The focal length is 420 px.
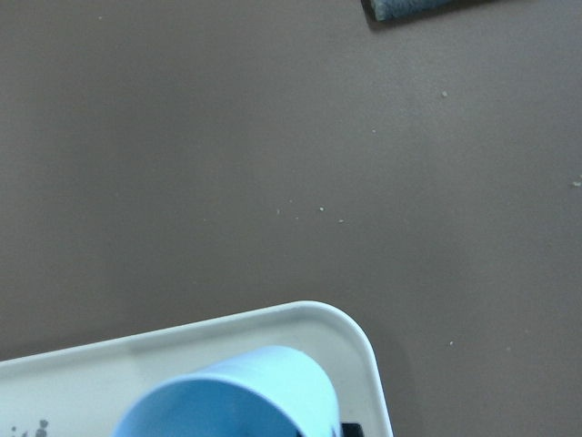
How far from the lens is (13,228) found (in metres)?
0.269

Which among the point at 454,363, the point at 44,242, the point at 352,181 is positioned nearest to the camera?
the point at 454,363

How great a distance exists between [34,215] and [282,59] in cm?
18.6

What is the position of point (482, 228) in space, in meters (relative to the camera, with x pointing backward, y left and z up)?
(-0.225, -0.102, -0.006)

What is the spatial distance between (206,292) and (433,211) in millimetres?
135

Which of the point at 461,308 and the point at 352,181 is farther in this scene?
the point at 352,181

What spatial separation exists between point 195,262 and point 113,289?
5.3 cm

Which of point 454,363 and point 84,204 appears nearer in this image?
point 454,363

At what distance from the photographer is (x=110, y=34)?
284mm

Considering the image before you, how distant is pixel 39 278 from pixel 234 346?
132 mm

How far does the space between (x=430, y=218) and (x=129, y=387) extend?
19.2 cm

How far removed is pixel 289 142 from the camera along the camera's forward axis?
25.0 centimetres

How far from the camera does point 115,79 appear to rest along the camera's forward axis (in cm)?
27.7

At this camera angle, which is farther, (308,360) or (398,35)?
(398,35)

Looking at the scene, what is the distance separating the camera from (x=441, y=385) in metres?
0.215

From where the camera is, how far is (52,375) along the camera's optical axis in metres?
0.245

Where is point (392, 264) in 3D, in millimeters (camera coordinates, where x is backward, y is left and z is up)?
(-229, -55, -26)

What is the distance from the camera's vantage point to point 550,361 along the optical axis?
0.209m

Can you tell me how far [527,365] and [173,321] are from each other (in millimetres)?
190

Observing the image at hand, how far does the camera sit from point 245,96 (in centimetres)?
26.0

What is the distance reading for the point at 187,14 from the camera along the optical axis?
277 mm

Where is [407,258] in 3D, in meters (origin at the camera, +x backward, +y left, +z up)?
(-0.228, -0.063, -0.022)

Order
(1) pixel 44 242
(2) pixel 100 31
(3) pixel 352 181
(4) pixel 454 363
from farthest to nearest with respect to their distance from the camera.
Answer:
(2) pixel 100 31 → (1) pixel 44 242 → (3) pixel 352 181 → (4) pixel 454 363
